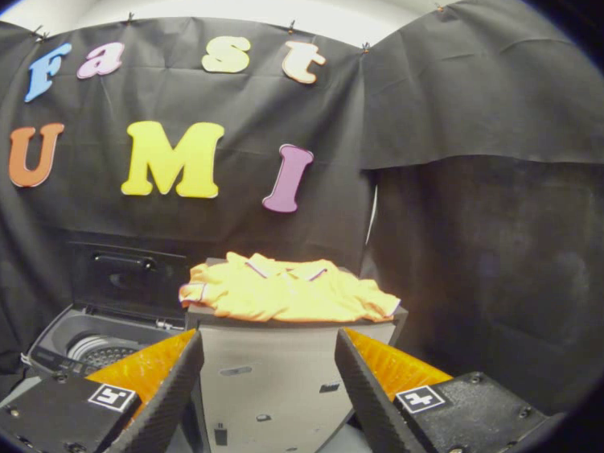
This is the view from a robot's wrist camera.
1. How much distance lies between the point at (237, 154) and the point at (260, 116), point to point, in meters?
0.194 m
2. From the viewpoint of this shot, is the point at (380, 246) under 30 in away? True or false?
False
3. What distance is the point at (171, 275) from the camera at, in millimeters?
573 mm
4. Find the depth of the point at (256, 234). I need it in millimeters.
953 mm
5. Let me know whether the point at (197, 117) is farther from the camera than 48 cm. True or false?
True
